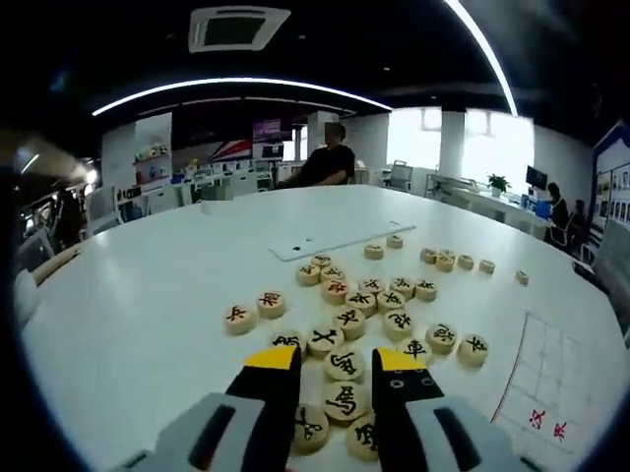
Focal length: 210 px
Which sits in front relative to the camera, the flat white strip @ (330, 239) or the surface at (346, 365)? surface at (346, 365)
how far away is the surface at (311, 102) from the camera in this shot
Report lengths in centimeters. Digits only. 461.8
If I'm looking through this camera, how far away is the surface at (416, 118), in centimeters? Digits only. 411.0
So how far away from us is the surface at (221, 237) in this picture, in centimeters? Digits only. 33.6
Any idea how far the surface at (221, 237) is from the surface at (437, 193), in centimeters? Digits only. 470.3
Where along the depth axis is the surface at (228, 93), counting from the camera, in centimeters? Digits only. 323.7
